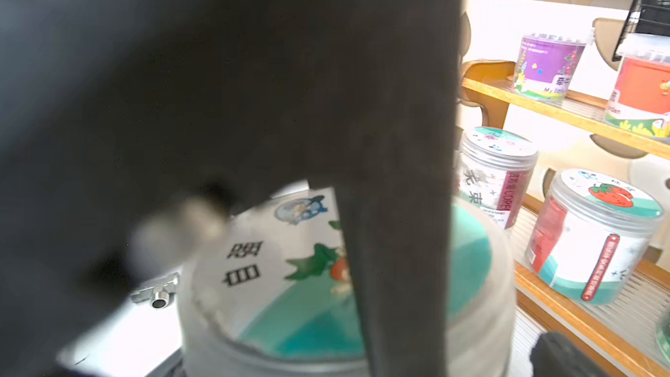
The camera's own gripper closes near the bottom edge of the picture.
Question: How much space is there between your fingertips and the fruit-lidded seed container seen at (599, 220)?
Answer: 24.3cm

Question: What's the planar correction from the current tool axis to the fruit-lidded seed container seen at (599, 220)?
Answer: right by 18.0cm, down by 6.0cm

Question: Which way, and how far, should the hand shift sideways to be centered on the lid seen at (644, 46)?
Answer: right by 20.4cm

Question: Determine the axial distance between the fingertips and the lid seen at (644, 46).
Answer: 19.5cm

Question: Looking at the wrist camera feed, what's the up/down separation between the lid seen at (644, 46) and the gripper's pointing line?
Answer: up by 5.7cm

